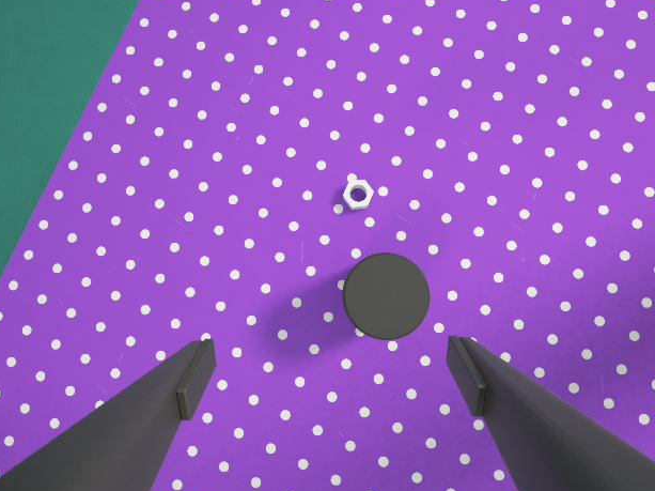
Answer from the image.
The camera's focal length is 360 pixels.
* **the nut located at 358,185 observed depth:** 0.267 metres
* **the spot at pixel 544,155 observed depth:** 0.270 metres
* **the cylinder located at 386,296 observed depth:** 0.198 metres
* **the spot at pixel 229,181 observed depth:** 0.279 metres
* **the spot at pixel 518,228 observed depth:** 0.266 metres
* **the spot at pixel 67,79 observed depth:** 0.973 metres
* **distance camera to the spot at pixel 589,157:** 0.268 metres
* **distance camera to the spot at pixel 139,94:** 0.289 metres
